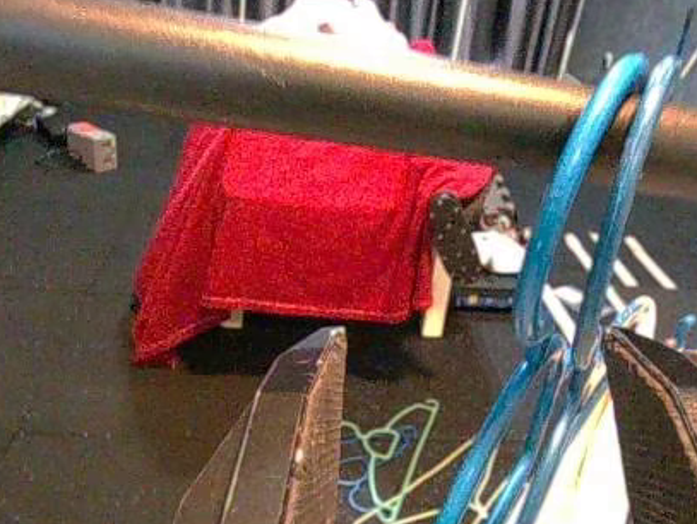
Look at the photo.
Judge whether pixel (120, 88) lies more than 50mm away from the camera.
yes
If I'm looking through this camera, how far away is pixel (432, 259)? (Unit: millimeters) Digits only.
1271
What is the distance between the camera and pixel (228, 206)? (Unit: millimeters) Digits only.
1239
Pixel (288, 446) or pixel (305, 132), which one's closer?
pixel (288, 446)
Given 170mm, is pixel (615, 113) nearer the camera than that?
yes
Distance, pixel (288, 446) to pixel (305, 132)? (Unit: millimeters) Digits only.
55
